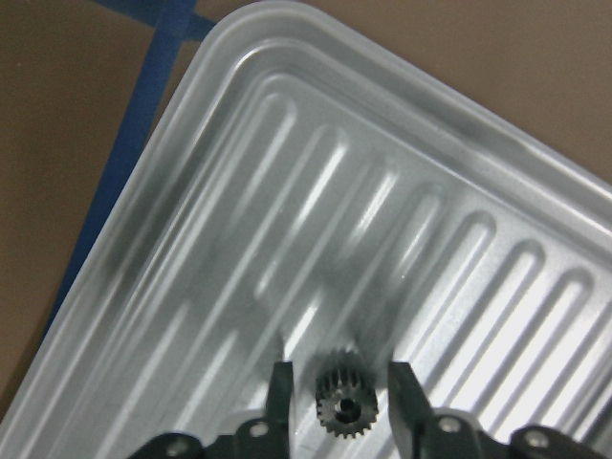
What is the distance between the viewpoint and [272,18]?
13.9cm

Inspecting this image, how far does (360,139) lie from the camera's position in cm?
15.1

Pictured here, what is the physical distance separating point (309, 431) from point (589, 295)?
11.2 centimetres

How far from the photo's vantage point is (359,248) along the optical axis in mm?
155

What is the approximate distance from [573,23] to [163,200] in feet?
0.50

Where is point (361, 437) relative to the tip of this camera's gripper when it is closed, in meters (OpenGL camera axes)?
(0.008, -0.018, -0.003)

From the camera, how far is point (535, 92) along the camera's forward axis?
0.15m

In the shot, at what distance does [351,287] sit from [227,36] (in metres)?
0.09

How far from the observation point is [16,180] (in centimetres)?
15.6

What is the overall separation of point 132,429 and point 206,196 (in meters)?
0.09

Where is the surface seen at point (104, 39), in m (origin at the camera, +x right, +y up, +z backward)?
(-0.071, 0.064, -0.150)

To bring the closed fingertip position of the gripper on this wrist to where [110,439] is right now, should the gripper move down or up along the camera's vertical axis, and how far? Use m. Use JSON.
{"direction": "down", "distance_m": 0.019}

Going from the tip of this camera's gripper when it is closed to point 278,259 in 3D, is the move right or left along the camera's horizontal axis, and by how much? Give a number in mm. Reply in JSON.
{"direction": "left", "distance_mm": 22}

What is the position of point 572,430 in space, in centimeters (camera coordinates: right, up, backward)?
(9.6, -7.5, -16.2)

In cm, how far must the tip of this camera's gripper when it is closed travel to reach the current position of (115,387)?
8.3

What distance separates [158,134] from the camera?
143 mm

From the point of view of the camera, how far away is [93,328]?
158mm

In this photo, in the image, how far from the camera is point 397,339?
0.520 feet

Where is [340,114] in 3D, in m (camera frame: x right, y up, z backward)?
(0.010, 0.038, -0.150)

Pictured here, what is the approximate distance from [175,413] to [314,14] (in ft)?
0.48

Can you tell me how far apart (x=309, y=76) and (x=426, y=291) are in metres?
0.09

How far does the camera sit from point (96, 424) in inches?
6.43
